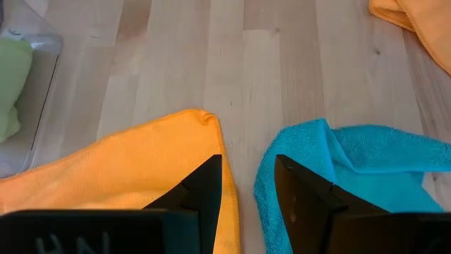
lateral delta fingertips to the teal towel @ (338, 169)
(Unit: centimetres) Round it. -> Estimate: 10 cm right.
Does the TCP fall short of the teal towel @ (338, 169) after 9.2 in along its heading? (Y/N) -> N.
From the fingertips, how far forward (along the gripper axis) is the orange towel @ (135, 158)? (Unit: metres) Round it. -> 0.15 m or so.
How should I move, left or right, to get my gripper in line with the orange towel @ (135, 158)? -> Easy: left.
